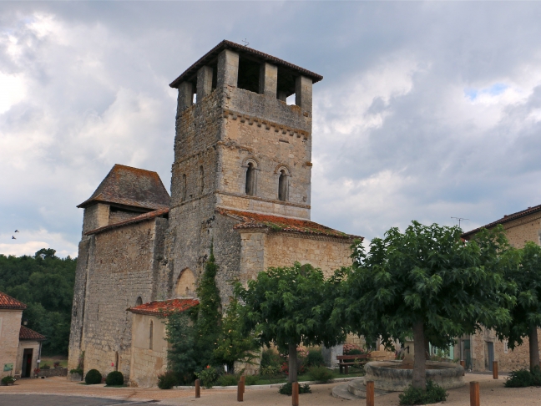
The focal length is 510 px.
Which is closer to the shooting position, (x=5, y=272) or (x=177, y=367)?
(x=177, y=367)

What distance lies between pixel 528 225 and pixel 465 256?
45.7 feet

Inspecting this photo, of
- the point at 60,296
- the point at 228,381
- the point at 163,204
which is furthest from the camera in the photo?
the point at 60,296

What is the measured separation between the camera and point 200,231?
71.4 feet

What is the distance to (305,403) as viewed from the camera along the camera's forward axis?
42.0 feet

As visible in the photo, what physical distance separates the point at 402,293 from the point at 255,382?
772cm

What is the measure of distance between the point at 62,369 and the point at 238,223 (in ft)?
89.8

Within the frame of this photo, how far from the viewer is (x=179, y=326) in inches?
734

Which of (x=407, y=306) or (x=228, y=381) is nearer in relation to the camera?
(x=407, y=306)

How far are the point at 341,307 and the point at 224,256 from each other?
834 centimetres

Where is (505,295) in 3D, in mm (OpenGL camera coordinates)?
(5401, -2120, -11550)

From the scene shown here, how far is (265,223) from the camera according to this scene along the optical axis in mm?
19057

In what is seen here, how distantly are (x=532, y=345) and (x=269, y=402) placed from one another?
7.42 m

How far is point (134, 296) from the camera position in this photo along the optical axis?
1012 inches

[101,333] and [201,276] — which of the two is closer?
[201,276]

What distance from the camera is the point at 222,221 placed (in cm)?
2046

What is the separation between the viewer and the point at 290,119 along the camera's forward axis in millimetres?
24046

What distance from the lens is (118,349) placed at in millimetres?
26090

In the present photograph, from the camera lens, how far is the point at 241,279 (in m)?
18.7

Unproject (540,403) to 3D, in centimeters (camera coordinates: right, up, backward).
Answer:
(567, -420, -1053)

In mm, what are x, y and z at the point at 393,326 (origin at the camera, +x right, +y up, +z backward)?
(2660, -2659, -10914)

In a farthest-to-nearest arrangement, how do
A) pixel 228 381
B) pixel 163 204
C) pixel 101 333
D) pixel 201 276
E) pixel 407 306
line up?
pixel 163 204 → pixel 101 333 → pixel 201 276 → pixel 228 381 → pixel 407 306

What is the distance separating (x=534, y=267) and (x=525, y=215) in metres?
9.89
